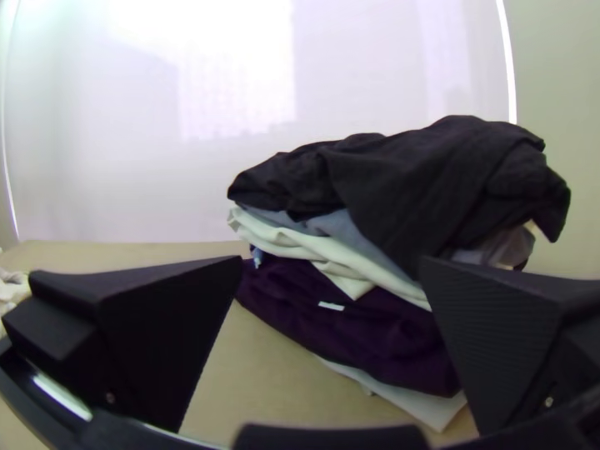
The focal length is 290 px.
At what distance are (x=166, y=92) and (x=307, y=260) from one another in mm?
593

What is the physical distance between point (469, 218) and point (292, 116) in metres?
0.540

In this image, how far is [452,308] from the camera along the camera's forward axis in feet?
0.257

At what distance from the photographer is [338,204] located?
0.233m

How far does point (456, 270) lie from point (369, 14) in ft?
2.216

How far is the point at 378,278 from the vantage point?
19.3 cm

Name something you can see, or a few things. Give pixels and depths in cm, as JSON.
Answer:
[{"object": "purple garment", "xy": [333, 334], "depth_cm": 23.6}]

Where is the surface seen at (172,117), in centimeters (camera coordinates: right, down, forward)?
(-32.2, -25.3, 61.9)

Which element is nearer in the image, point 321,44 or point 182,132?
point 321,44

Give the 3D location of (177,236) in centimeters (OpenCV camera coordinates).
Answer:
(-32.5, 3.6, 71.0)

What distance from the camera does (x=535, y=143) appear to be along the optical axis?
5.66 inches

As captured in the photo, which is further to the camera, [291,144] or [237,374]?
[291,144]

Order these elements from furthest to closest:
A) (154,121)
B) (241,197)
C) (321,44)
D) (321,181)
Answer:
(154,121), (321,44), (241,197), (321,181)

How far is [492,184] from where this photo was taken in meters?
0.131

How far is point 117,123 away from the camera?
24.78 inches

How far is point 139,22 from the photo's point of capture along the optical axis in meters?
0.540

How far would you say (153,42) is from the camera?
56.0 centimetres

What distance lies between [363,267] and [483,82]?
66.7 cm
